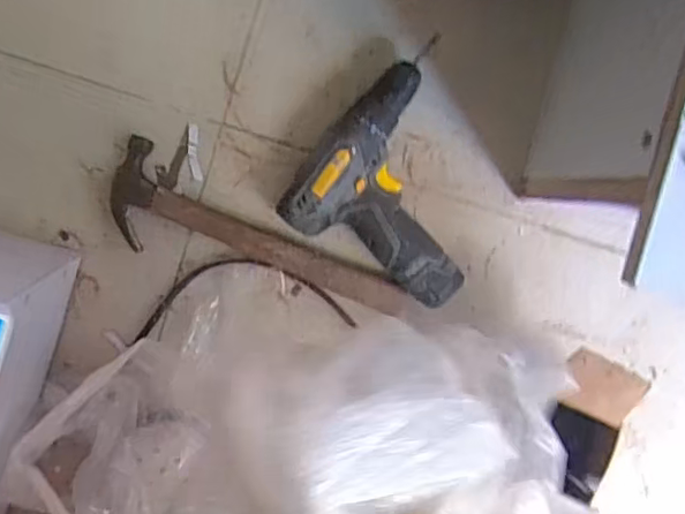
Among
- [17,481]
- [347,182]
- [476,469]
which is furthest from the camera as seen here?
[347,182]

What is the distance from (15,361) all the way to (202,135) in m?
0.28

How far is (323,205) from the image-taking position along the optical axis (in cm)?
64.7

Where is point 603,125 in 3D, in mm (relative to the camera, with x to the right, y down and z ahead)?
(257, -130, 671)

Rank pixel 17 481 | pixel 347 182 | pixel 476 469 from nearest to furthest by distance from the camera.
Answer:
pixel 476 469 → pixel 17 481 → pixel 347 182

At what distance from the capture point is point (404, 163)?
2.278 feet

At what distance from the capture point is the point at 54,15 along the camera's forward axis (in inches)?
26.53

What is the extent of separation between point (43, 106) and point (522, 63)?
0.49 m

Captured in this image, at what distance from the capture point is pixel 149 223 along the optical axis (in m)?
0.68

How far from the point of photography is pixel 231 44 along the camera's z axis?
2.210 feet

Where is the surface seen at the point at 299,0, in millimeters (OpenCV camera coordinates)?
(-42, -248, 659)

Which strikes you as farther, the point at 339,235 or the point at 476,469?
the point at 339,235

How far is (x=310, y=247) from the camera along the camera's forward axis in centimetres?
68.2

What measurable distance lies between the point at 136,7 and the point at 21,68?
0.13 m

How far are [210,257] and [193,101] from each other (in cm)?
15.6

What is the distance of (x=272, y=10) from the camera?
2.183 feet

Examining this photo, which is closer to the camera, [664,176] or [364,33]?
[664,176]

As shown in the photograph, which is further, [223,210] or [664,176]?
[223,210]

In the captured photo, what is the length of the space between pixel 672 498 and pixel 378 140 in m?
0.51

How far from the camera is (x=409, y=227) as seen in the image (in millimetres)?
654

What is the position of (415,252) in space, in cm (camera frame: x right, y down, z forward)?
(7.0, -0.4, 65.1)

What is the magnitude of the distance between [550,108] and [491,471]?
43.2 cm

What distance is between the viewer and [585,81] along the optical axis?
677 mm
